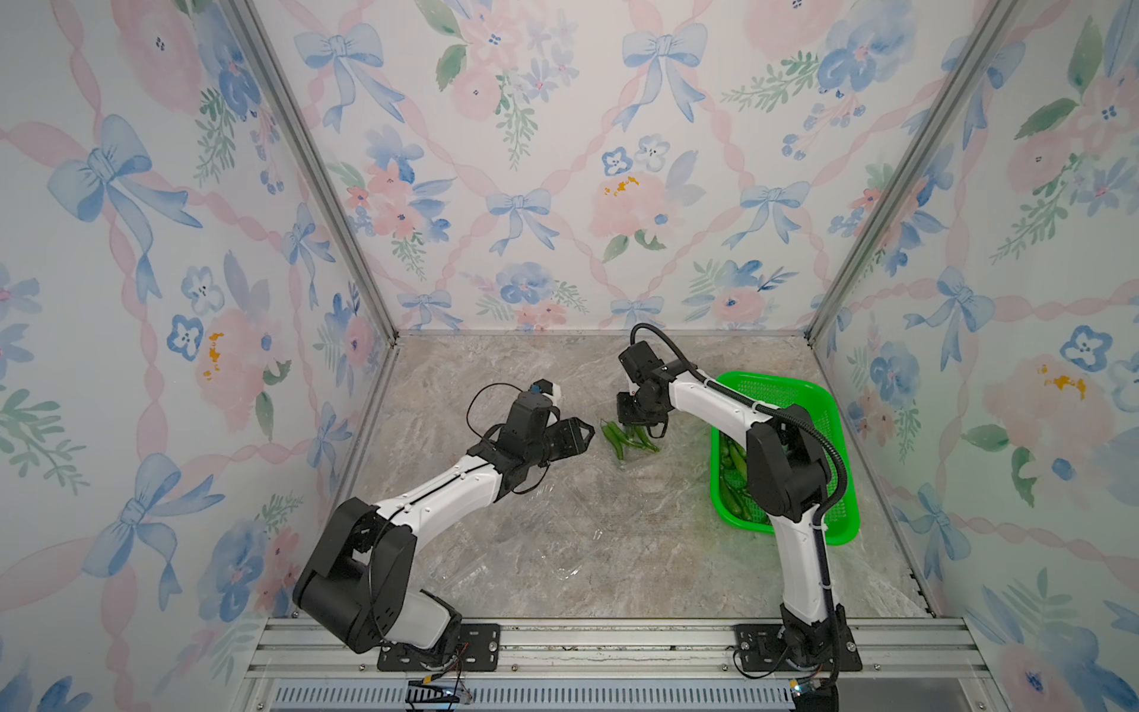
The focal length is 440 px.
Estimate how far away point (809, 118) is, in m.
0.844
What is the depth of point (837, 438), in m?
0.921
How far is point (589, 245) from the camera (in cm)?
105.8
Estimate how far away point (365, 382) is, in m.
1.159
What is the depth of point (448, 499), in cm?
53.4
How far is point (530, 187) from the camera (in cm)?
94.9
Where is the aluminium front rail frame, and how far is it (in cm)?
(530, 649), 77.4 cm
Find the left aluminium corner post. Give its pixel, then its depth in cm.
(269, 48), 74.0 cm
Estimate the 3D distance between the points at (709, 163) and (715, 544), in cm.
77.3
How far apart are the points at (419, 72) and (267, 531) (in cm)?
85.3
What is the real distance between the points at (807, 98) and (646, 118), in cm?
29.6
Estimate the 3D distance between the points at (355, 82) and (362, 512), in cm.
77.0
